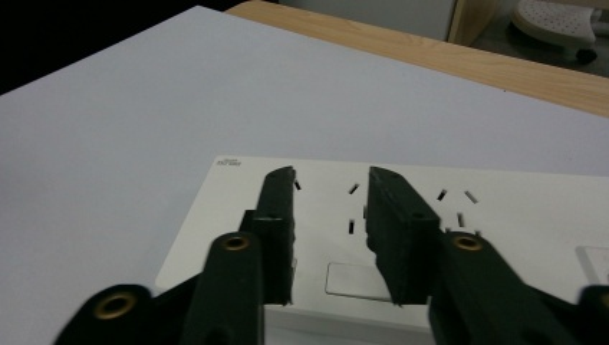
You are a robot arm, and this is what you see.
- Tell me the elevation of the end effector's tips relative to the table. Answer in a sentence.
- To bring its tips level with the table, the hand must descend 6.6cm.
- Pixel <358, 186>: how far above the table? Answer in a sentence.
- Relative to the table, the height of pixel <358, 186> is 2.5cm.
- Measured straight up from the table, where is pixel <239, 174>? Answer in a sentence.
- Relative to the table, the height of pixel <239, 174> is 2.5cm.
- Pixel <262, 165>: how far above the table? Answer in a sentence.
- Relative to the table, the height of pixel <262, 165> is 2.5cm.
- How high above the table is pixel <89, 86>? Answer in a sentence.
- Relative to the table, the height of pixel <89, 86> is 0.0cm.
